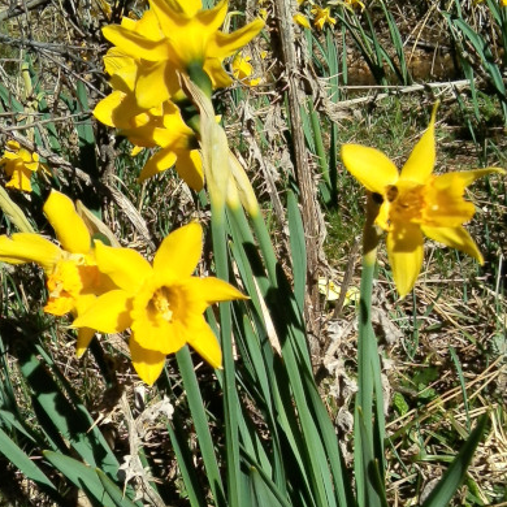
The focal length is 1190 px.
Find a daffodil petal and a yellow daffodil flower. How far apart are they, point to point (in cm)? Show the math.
Daffodil petal: pixel (24, 250), depth ≈ 49.1 cm
Yellow daffodil flower: pixel (159, 302), depth ≈ 46.8 cm
Offset in the image plane ≈ 6.0 cm
Depth offset = 49.1 − 46.8 = 2.3 cm
Straight-line distance = √(offset in the image plane² + depth offset²) = √(6.0² + 2.3²) = 6.4 cm
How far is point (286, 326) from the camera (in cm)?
51.7
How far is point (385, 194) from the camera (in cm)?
46.1
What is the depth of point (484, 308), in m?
0.786
